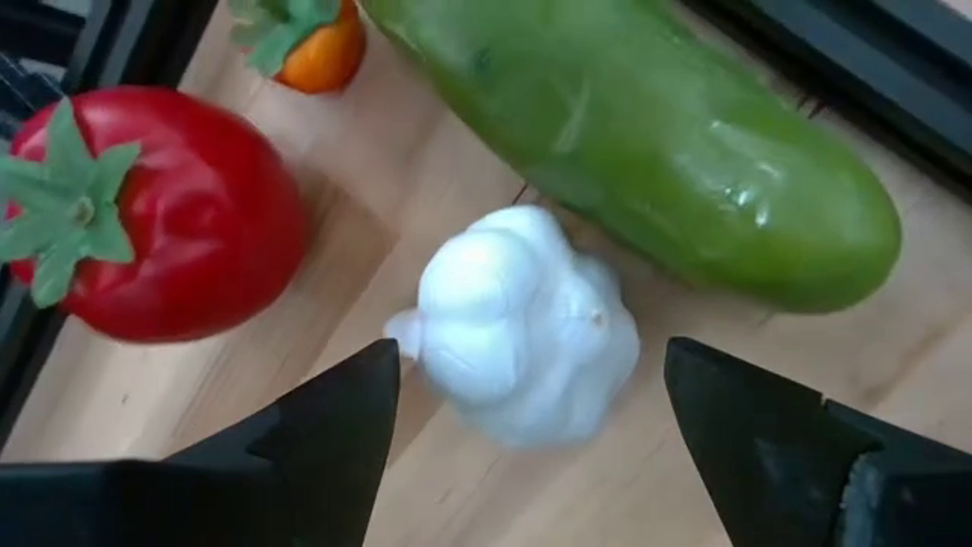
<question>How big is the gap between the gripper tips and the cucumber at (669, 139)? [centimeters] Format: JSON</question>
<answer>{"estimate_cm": 5.6}</answer>
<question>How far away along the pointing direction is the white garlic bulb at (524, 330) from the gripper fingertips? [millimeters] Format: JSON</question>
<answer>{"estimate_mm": 10}</answer>
